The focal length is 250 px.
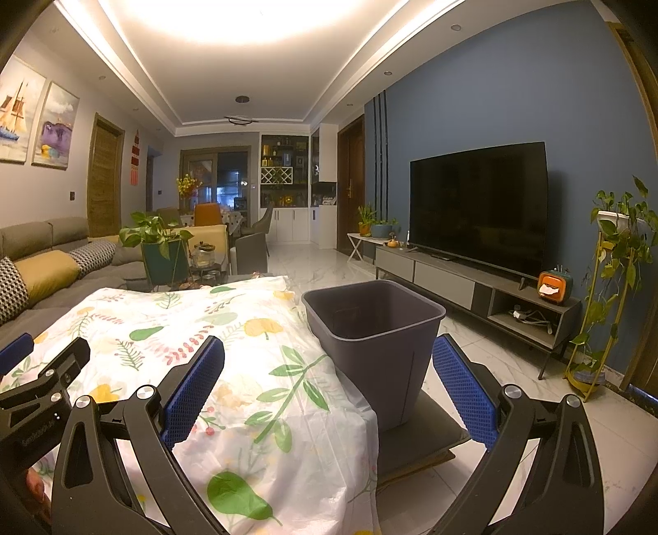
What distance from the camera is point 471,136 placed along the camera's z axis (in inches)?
63.19

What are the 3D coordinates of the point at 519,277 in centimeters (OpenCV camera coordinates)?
(124.9, 4.5, 132.7)

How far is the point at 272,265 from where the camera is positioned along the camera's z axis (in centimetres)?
349.8

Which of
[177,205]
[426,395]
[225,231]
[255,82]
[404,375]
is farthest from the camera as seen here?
[177,205]

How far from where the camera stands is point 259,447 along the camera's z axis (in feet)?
0.763

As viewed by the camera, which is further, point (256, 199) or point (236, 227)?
point (256, 199)

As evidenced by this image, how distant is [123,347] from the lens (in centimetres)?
35.5

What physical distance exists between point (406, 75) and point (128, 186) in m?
4.177

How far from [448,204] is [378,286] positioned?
160.9cm

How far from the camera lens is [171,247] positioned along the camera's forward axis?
2.402 feet

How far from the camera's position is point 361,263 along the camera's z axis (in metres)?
3.527

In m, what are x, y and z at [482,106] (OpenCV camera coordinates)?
(1.198, -1.279, 1.406)

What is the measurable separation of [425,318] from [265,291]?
389 millimetres

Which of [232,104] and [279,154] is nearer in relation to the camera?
[232,104]

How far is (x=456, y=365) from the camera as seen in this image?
0.283 feet

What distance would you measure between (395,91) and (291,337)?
126.19 inches

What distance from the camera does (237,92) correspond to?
2.975 metres

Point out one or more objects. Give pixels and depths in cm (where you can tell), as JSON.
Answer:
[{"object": "floor", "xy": [509, 371], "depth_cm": 101.3}, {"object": "bin", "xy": [378, 329]}]
